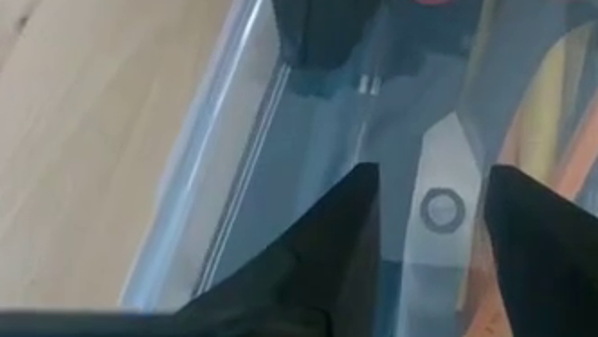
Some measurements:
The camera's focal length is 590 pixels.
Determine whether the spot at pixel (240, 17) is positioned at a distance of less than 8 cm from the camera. No
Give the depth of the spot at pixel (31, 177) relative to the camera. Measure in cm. It's roughly 15.3 cm from the lens.
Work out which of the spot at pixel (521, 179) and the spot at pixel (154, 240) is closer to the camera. The spot at pixel (521, 179) sits closer.
